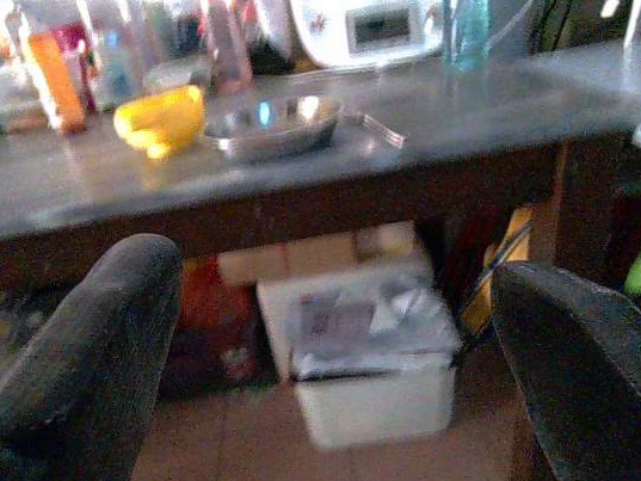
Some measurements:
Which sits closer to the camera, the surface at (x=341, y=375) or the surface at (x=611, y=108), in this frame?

The surface at (x=611, y=108)

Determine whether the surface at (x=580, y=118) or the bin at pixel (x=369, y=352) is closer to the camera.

The surface at (x=580, y=118)

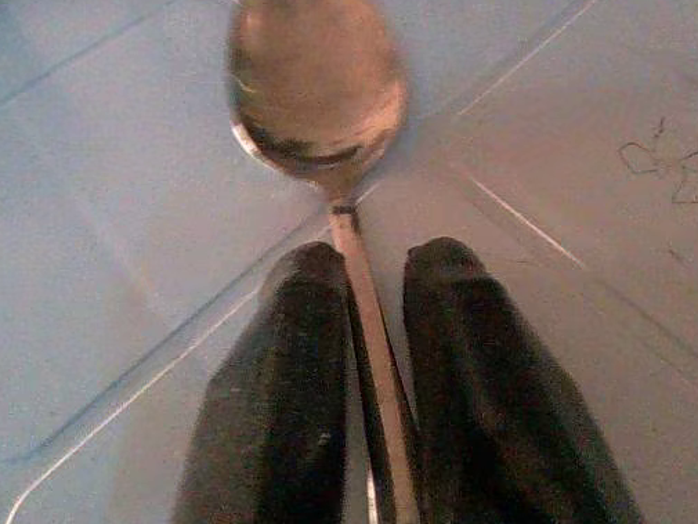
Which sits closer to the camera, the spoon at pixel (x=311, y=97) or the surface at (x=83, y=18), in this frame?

The spoon at pixel (x=311, y=97)

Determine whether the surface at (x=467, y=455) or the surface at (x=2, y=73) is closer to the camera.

The surface at (x=467, y=455)

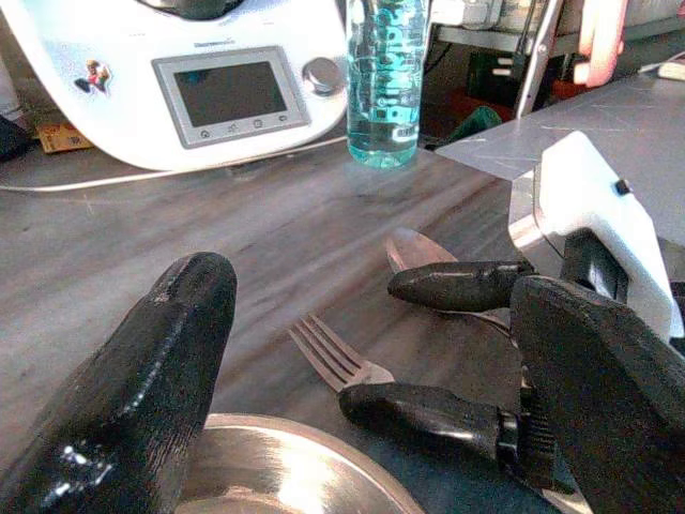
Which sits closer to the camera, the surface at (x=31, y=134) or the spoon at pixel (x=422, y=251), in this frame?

The spoon at pixel (x=422, y=251)

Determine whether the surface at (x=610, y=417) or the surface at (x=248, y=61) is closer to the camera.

The surface at (x=610, y=417)

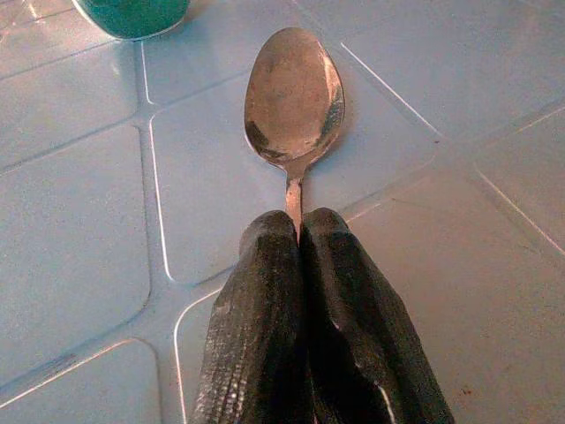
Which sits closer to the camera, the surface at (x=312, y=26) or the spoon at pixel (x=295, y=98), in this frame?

The spoon at pixel (x=295, y=98)

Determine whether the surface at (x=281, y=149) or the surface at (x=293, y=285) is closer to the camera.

The surface at (x=293, y=285)

